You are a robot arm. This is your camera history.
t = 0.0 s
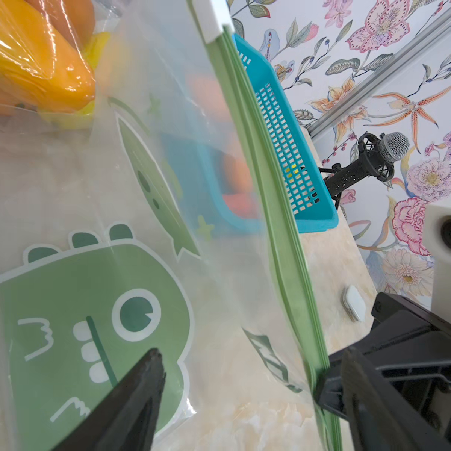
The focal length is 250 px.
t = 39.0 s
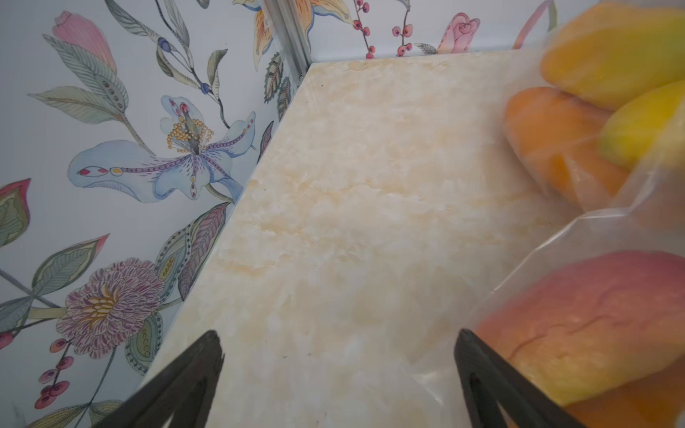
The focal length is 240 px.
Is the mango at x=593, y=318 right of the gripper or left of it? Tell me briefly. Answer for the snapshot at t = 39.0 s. The mango at x=593, y=318? right.
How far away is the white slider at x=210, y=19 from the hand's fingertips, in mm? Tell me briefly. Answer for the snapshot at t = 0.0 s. My estimate: 114 mm.
